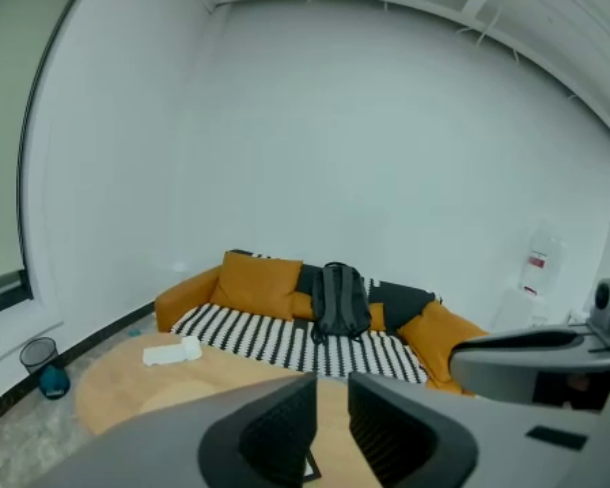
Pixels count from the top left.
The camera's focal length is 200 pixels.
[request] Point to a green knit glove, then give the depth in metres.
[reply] The camera can't see the green knit glove from here.
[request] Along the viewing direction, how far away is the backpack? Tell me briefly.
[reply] About 1.15m.
